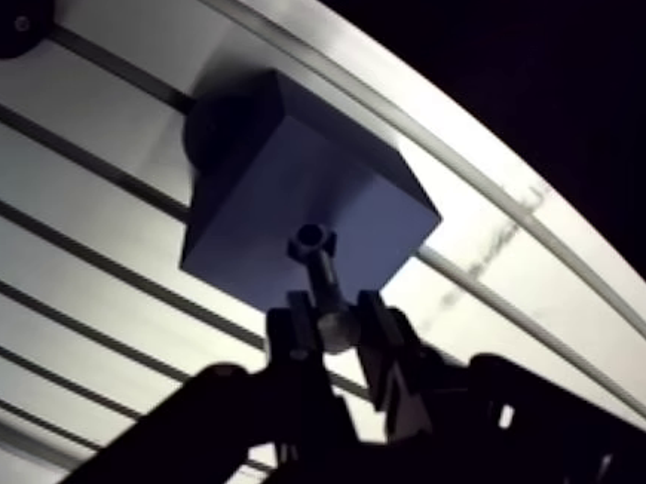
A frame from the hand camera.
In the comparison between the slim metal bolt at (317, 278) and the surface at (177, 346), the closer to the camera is the slim metal bolt at (317, 278).
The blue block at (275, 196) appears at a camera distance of 0.204 meters.
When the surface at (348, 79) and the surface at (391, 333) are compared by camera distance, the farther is the surface at (348, 79).
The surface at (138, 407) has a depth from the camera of 0.347 meters.
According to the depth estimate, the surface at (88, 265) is 0.289 meters from the camera.
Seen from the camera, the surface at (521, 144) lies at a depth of 0.286 meters.
